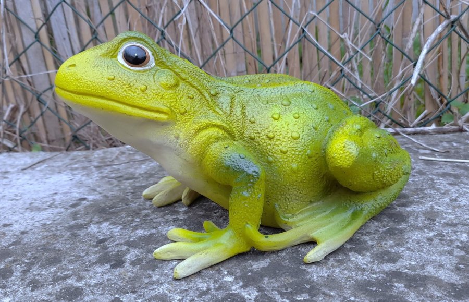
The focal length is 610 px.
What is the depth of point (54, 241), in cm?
57.2
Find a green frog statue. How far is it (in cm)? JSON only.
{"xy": [237, 148], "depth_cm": 51.9}
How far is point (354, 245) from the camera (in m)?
0.533
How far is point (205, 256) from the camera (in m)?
0.509
